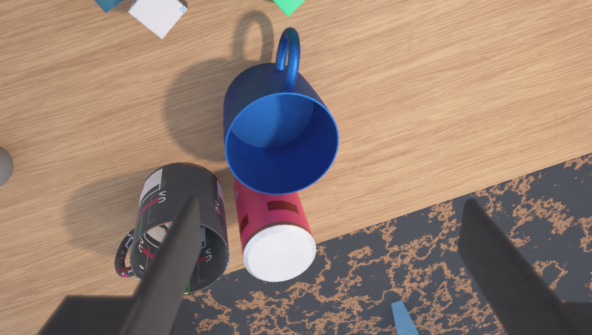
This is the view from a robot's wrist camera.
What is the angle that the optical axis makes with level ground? approx. 57°
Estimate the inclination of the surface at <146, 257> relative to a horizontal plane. approx. 90°
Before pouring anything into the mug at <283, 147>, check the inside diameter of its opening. approx. 4 inches
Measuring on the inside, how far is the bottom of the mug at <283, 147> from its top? approx. 3 inches
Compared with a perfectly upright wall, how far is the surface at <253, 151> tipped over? approx. 4°
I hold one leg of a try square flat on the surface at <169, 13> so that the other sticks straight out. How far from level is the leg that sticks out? approx. 90°
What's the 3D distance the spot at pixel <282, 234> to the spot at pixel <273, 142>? approx. 5 inches
